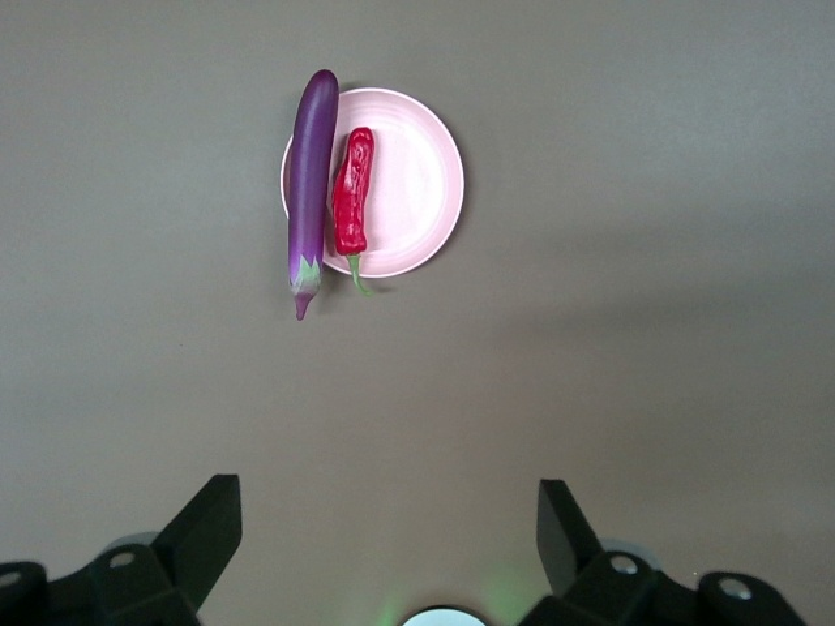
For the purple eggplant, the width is 39 mm.
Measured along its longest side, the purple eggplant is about 244 mm.
